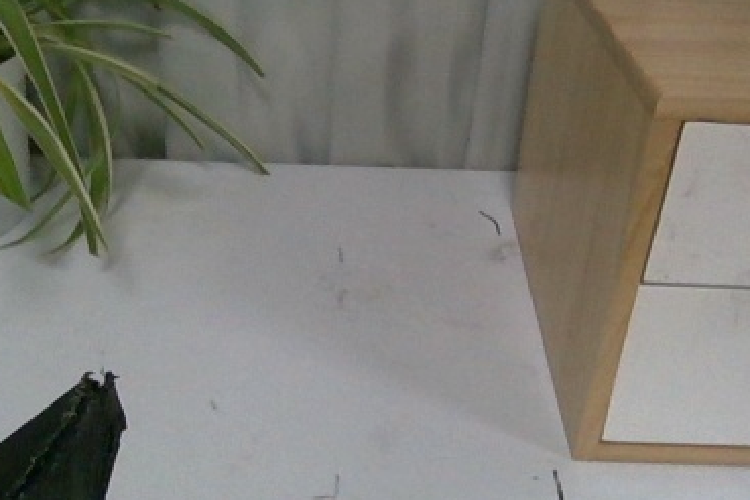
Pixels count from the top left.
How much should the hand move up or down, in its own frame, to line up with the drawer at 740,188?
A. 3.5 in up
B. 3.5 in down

B. 3.5 in down

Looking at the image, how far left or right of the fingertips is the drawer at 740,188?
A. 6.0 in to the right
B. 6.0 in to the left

A. 6.0 in to the right

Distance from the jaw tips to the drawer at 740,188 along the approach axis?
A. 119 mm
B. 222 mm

B. 222 mm

